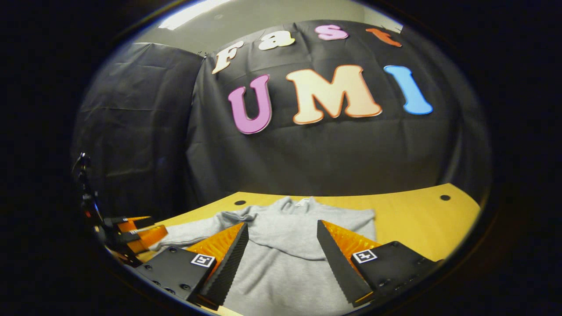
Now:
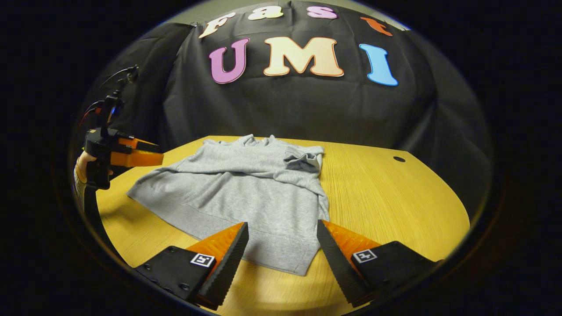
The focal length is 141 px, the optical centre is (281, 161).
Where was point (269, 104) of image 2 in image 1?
[306, 158]
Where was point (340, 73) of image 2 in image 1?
[378, 110]
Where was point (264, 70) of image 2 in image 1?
[294, 117]
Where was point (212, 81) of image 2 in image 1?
[236, 130]
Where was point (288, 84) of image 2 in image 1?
[323, 132]
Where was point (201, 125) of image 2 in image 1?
[231, 178]
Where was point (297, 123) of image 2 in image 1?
[339, 178]
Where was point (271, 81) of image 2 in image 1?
[304, 130]
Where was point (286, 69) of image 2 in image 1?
[319, 114]
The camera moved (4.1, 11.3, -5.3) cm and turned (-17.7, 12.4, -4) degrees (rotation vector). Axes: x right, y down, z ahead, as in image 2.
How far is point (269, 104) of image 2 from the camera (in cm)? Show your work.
In image 1: (306, 158)
Lens distortion: too large to triangulate
Depth by eye: about 61.7 cm
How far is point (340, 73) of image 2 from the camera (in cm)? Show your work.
In image 1: (378, 110)
Lens distortion: too large to triangulate
Depth by eye: about 46.8 cm
